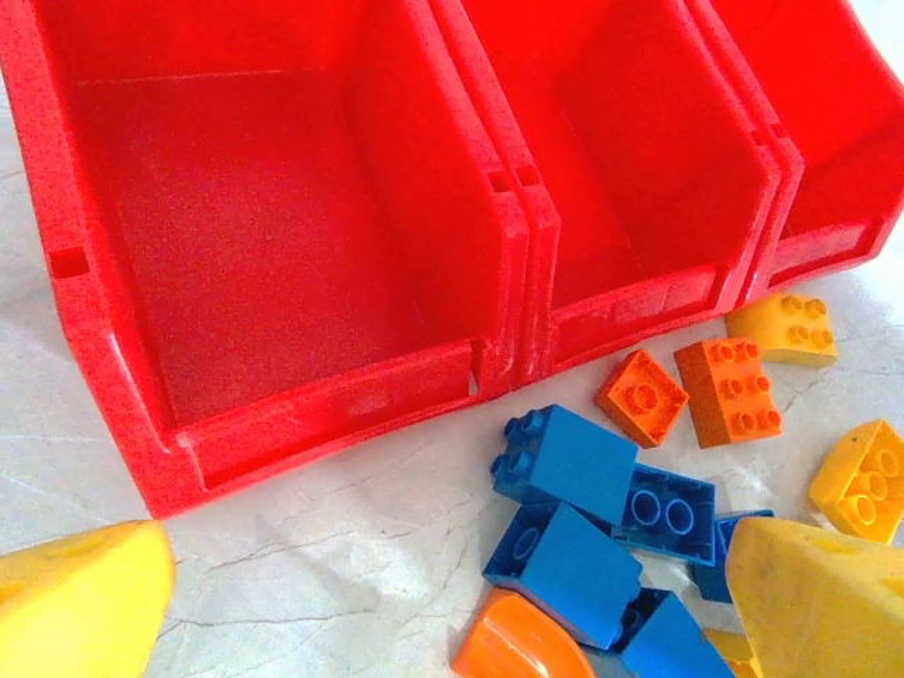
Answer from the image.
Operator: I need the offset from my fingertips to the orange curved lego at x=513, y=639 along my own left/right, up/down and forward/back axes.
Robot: It's 0.9 inches right, 4.0 inches down and 2.2 inches forward.
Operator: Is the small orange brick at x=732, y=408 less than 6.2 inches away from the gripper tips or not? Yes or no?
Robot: no
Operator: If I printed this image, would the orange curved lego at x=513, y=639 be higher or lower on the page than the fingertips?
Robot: In the image, the orange curved lego at x=513, y=639 appears lower than the fingertips.
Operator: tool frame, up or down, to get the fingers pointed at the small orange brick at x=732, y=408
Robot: For pointing at the small orange brick at x=732, y=408, the required vertical shift in the end effector's frame is down.
